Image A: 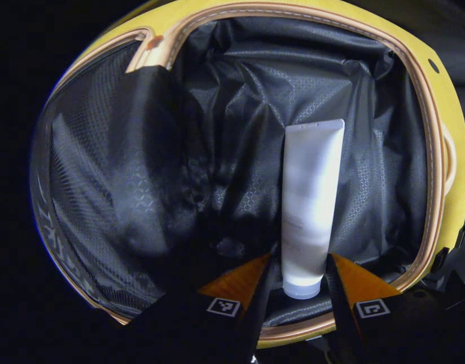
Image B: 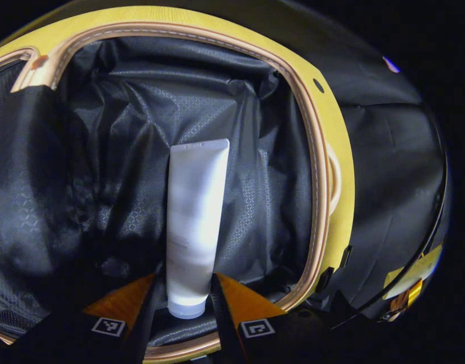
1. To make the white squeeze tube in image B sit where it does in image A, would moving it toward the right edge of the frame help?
Yes
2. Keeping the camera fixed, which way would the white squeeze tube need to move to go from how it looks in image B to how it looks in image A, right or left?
Right
